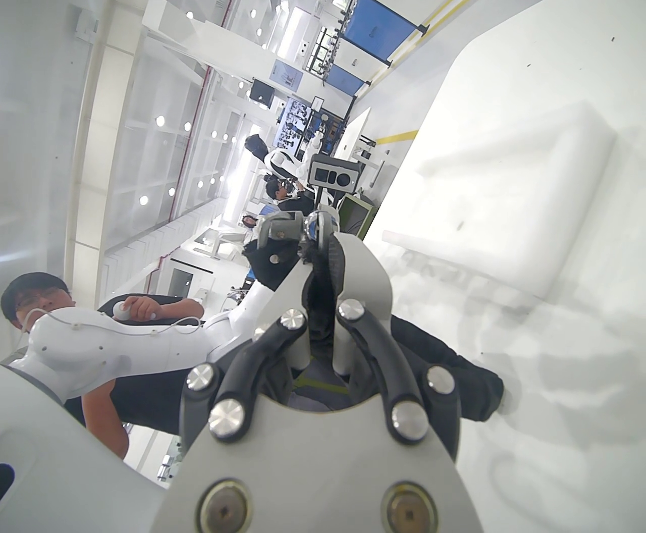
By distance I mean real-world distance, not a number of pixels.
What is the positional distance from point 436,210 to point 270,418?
1.252ft

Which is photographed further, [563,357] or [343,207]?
[343,207]

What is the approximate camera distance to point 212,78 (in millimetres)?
4796

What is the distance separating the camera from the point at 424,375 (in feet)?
0.240

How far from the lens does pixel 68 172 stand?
3.010 meters

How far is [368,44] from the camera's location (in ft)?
11.972

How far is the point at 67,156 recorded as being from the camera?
291.2cm

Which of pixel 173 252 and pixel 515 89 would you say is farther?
pixel 173 252

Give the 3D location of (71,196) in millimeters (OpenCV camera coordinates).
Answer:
(-3402, -813, 3071)

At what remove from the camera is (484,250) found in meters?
0.264

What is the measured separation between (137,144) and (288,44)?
3.941 m

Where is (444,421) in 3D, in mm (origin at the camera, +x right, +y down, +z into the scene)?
(32, 43, 61)

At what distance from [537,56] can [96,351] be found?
0.756 m

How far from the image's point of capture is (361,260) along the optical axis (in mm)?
109

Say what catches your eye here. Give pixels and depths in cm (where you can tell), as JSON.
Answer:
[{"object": "pale shallow tray", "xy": [505, 201], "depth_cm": 26.2}, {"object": "cable", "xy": [475, 388]}]

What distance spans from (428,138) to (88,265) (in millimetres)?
4790

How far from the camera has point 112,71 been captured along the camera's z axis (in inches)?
111.26

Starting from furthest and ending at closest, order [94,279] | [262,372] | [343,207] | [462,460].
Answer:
[94,279]
[343,207]
[462,460]
[262,372]
